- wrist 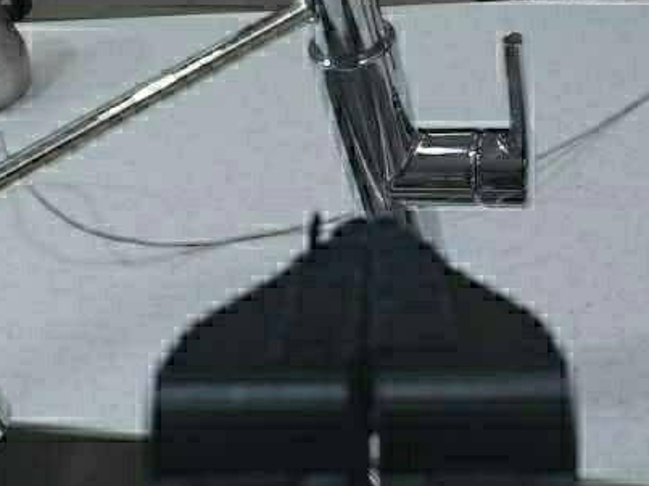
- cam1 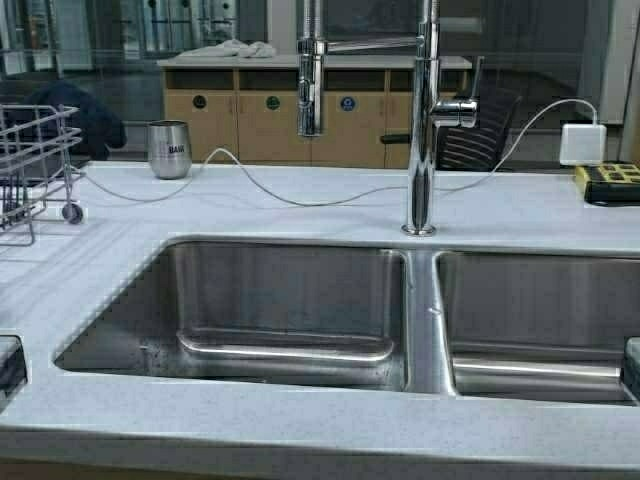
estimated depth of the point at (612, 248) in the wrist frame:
26 in
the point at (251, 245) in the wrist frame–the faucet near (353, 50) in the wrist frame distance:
13 in
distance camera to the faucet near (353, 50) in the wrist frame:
17 in
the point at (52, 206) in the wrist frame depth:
33 in
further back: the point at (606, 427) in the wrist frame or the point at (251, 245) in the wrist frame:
the point at (251, 245) in the wrist frame
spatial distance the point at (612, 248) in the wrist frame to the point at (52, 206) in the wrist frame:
17 in
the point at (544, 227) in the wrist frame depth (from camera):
27 in
